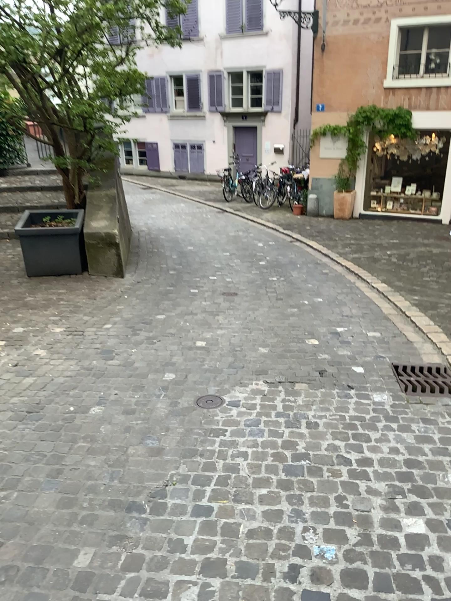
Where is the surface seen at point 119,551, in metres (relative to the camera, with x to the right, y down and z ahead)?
(-0.40, 0.99, 1.91)

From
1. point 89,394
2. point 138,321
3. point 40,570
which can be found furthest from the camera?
point 138,321

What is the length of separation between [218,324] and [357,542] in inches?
106

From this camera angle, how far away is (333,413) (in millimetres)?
2879

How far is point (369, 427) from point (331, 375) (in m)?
0.70

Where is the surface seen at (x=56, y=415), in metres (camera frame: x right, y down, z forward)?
(-0.98, 0.71, 2.92)

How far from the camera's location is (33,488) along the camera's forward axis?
7.48ft

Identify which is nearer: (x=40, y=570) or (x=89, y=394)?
(x=40, y=570)

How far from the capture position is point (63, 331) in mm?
4297

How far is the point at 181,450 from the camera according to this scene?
2547 millimetres

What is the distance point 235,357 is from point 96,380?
3.36 ft

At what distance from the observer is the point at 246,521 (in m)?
2.05

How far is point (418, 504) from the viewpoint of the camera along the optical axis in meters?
2.12

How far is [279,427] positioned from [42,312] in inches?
117

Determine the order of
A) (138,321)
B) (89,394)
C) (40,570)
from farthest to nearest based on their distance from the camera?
(138,321), (89,394), (40,570)

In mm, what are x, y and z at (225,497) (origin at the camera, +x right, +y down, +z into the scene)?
(4, 894, 2186)

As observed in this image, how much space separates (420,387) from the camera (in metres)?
3.19

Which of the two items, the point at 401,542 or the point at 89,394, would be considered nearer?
the point at 401,542

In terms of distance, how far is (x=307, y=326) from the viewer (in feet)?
14.4

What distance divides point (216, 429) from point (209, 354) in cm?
110

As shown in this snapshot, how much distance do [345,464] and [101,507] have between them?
1142 millimetres

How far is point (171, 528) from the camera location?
2020mm
